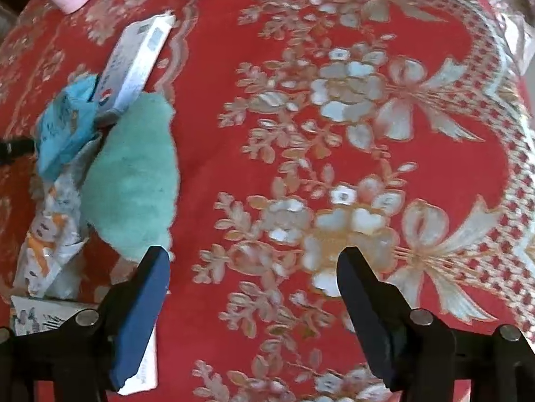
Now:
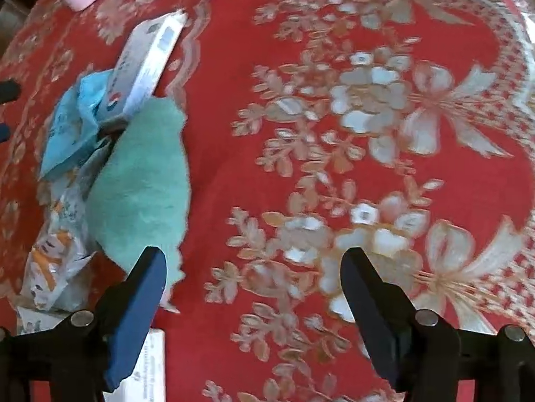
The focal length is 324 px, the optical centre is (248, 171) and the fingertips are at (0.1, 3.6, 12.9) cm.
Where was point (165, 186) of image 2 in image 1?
[155, 172]
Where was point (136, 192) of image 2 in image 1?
[128, 179]
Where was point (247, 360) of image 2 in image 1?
[235, 338]
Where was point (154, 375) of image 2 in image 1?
[146, 356]
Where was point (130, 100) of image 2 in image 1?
[120, 96]
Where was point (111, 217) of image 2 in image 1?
[104, 202]
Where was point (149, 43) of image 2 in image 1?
[139, 43]
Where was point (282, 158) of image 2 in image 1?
[265, 146]
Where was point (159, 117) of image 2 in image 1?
[149, 111]
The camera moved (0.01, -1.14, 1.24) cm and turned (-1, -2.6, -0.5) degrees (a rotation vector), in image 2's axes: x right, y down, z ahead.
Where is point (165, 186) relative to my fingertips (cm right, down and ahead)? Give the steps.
Match in image 1: (155, 172)
Lens distortion: small
Without the rotation = (155, 172) rotated by (1, 2.6, 0.5) degrees = (171, 166)
Shift in y = 166 - 186 = -20 px
Pixels from centre = 166 - 171 = -5 px
Depth = (focal length * move down - pixels from centre * move ahead) / shift = (324 * (-1.14) - (-5) * 1.24) / (-20) = (-369.36 - (-6.2)) / (-20) = -363.16 / (-20) = 18.2 cm
Right of the camera = (x - centre x) * depth / focal length = (165 - 248) * 18.2 / 324 = -4.7 cm
Down from the camera = (y - centre y) * depth / focal length = (186 - 171) * 18.2 / 324 = 0.8 cm
Offset = (right, down, depth) - fingertips = (-4.7, 0.8, 18.2) - (0.1, 3.6, 12.9) = (-4.8, -2.8, 5.3) cm
If I closed now, would that point be between the fingertips? no
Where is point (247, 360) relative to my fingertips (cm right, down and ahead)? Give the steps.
Match in image 1: (235, 338)
Lens distortion: too large to triangulate
Estimated depth ≈ 15.2 cm
Right of the camera ≈ -0.1 cm
Down from the camera ≈ 10.1 cm
Offset = (right, down, depth) - fingertips = (-0.1, 10.1, 15.2) - (0.1, 3.6, 12.9) = (-0.2, 6.5, 2.3) cm
If I closed now, would that point be between the fingertips? no
